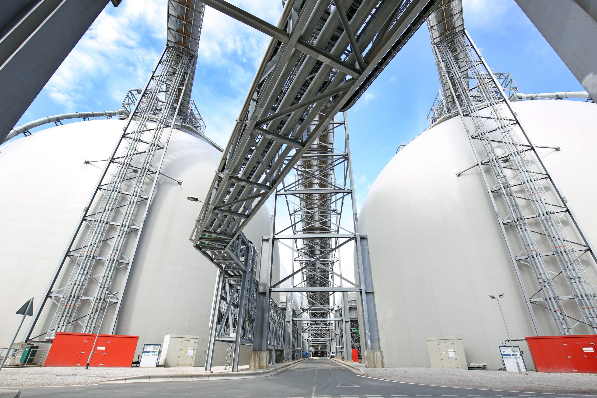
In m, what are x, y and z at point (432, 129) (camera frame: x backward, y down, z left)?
(-24.98, -6.71, -12.90)

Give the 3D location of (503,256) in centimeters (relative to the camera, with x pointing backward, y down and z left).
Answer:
(-1647, 364, -1300)

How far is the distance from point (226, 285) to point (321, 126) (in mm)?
12820

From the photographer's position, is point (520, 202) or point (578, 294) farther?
point (520, 202)

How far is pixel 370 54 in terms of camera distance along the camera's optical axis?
548 centimetres

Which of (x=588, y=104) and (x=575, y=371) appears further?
(x=588, y=104)

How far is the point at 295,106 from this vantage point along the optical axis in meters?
6.10

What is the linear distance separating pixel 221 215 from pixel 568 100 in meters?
26.7

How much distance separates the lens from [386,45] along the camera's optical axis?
5070 mm

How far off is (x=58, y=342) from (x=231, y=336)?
894 centimetres

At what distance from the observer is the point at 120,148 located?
2167 cm

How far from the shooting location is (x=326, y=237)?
53.4 feet

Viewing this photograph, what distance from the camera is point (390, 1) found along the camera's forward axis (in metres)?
4.96

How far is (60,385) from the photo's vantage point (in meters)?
7.04

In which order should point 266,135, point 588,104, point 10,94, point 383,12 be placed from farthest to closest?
point 588,104 → point 266,135 → point 383,12 → point 10,94

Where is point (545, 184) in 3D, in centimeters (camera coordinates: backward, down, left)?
(-1694, -94, -1611)

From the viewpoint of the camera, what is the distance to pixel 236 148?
7703 millimetres

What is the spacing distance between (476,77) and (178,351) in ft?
99.7

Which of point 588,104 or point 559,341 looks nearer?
point 559,341

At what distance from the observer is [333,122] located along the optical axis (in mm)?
19672

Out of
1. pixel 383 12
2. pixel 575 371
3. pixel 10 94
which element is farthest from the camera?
pixel 575 371

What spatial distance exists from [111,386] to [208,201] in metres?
6.05

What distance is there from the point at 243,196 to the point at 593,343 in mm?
16656
